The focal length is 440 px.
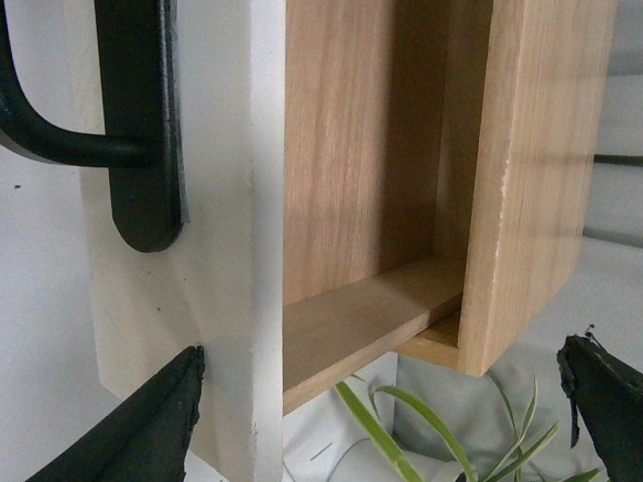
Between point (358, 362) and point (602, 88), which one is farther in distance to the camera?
point (602, 88)

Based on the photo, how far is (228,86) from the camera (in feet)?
0.274

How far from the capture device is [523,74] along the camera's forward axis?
0.159 m

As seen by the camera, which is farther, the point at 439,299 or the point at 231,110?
the point at 439,299

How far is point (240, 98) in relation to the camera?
8.2cm

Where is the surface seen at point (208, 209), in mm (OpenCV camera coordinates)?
(-23, -7, 92)

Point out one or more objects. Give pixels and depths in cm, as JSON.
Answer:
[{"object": "panel", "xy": [225, 258], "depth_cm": 9.1}]

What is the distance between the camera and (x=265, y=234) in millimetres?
88

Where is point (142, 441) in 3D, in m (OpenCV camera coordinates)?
(-0.030, 0.034, 0.074)

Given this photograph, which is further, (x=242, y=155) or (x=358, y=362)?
(x=358, y=362)

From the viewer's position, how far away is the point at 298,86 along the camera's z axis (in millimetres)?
187

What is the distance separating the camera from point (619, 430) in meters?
0.081

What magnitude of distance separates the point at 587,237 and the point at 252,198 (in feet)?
1.359

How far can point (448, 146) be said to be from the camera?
30.0cm

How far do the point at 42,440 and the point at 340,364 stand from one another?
7.99 inches

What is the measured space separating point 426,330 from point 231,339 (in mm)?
122

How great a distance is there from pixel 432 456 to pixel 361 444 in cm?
9.2

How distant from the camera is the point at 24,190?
8.85 inches
